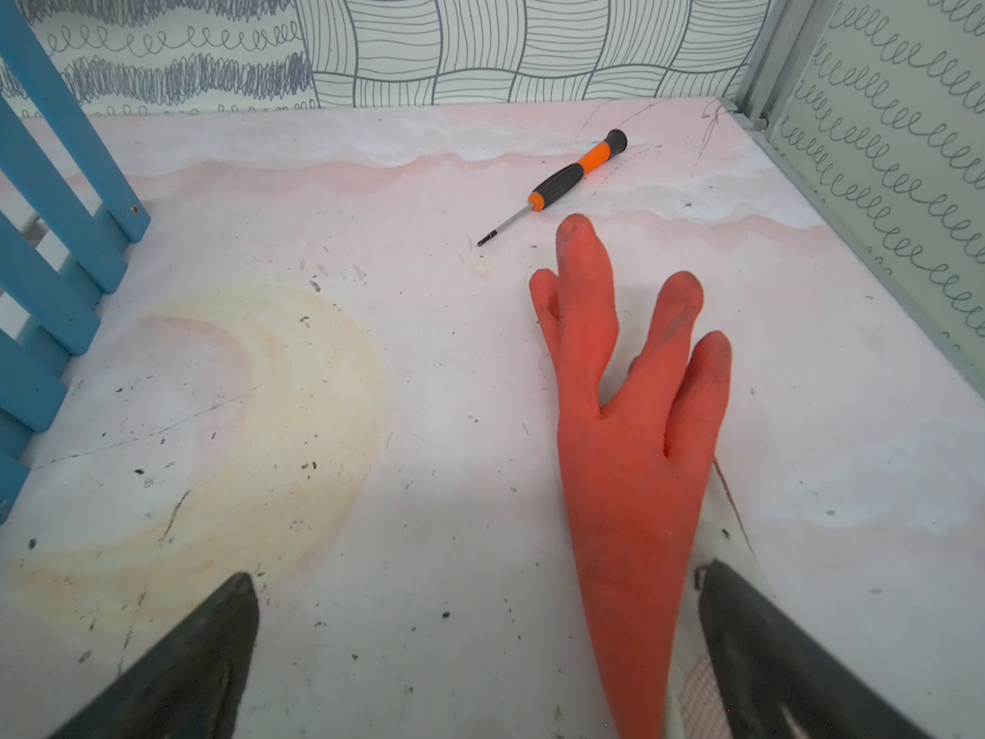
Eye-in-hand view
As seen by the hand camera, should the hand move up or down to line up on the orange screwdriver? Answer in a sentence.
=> In the camera picture, the jaws need to travel toward the orange screwdriver by going up.
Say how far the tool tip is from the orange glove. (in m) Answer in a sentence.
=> Measured at the fingertips, my distance to the orange glove is 0.084 meters.
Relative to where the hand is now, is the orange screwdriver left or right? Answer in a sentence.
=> With the gripper as reference, the orange screwdriver sits to the right.
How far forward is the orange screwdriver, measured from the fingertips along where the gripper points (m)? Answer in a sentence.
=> Only counting the approach direction, the orange screwdriver is forward of the fingertip plane by 0.229 meters.
